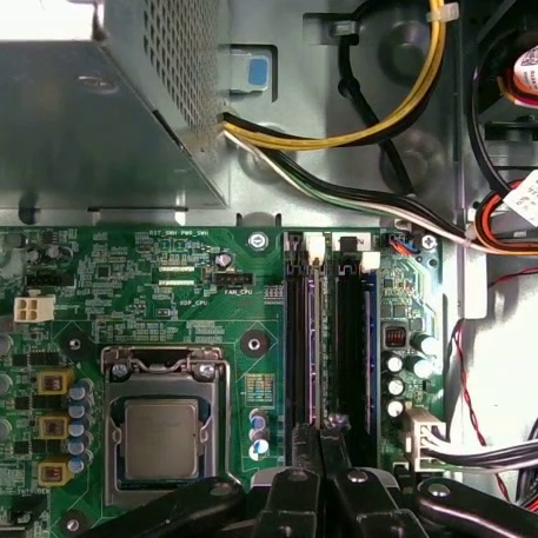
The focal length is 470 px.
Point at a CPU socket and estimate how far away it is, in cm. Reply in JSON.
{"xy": [161, 432], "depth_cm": 18.9}
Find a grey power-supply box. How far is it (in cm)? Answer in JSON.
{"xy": [32, 126], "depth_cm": 9.1}
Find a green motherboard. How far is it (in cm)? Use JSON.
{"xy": [148, 285], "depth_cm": 19.7}
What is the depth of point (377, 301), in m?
0.176
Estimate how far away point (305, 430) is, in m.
0.127
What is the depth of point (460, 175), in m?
0.209
